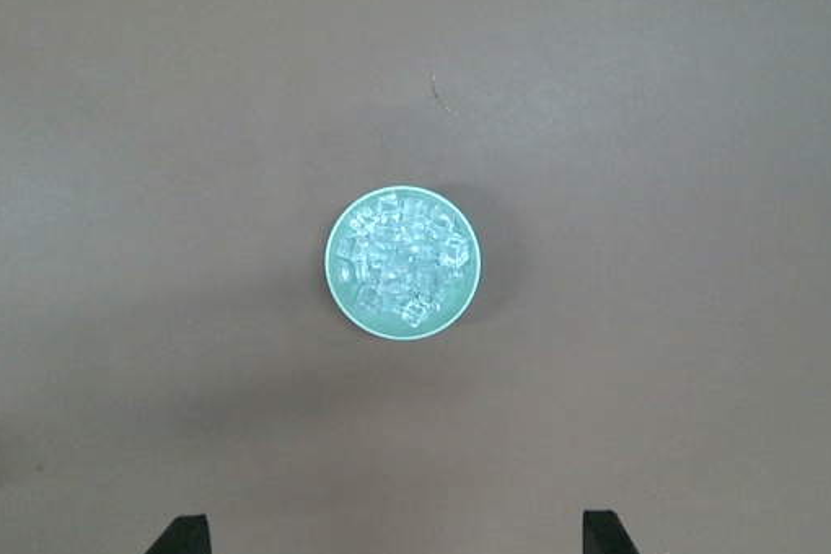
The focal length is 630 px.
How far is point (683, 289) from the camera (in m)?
0.600
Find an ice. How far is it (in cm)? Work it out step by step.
Position in the image: (404, 261)
Edges: (341, 238), (465, 278)
Span in pixels = √((465 - 341)² + (278 - 238)²) = 130 px
Physical span ≈ 11.5 cm
Depth = focal length × physical span / span in pixels = 630 × 11.5 / 130 = 55.7 cm
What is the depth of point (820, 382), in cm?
61.4
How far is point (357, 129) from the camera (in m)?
0.578
